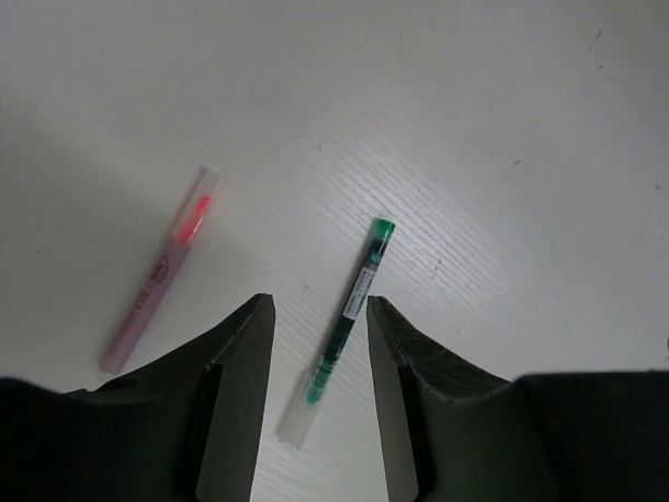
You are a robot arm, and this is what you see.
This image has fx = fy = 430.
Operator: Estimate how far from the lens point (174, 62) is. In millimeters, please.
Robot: 207mm, roughly.
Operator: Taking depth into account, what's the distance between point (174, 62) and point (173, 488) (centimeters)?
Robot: The distance is about 19.9cm.
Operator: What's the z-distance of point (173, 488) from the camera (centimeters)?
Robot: The depth is 6.6cm.
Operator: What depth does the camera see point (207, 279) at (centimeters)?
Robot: Approximately 22.6cm.
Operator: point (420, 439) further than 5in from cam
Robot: No
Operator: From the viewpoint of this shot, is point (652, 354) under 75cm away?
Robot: Yes
